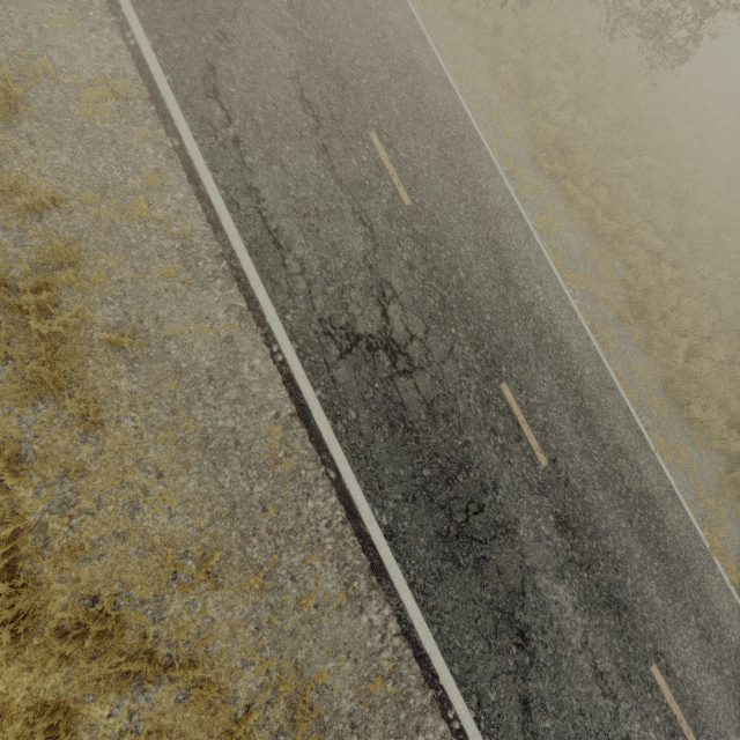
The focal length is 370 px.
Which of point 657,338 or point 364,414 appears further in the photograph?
point 657,338

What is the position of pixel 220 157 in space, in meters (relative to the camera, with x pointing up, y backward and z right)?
(3.55, -6.18, -2.50)

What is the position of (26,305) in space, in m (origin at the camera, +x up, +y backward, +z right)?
(0.75, -4.30, -4.00)

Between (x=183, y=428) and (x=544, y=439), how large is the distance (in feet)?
21.1

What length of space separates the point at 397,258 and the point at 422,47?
676 cm

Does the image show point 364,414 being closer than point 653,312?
Yes

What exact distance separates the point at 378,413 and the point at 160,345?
336 centimetres

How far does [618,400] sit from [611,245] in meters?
5.30

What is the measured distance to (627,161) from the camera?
12516 millimetres

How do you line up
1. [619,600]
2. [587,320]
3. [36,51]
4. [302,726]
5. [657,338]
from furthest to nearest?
[657,338], [587,320], [619,600], [36,51], [302,726]

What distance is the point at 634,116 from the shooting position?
14195 millimetres

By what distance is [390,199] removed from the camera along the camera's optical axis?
24.3 feet

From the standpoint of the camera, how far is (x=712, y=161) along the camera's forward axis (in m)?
16.3

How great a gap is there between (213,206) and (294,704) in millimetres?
7114

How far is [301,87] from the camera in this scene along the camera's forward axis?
728 centimetres

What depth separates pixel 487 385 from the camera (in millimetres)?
7109

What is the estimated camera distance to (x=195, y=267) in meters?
5.66

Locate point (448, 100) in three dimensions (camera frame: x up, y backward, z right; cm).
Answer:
(685, -939, 198)

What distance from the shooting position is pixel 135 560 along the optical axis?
4391 mm

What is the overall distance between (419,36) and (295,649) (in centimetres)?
1347

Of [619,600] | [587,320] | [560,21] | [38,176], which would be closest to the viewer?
[38,176]

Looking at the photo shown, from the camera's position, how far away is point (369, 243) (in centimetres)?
689

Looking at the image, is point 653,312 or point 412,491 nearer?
point 412,491
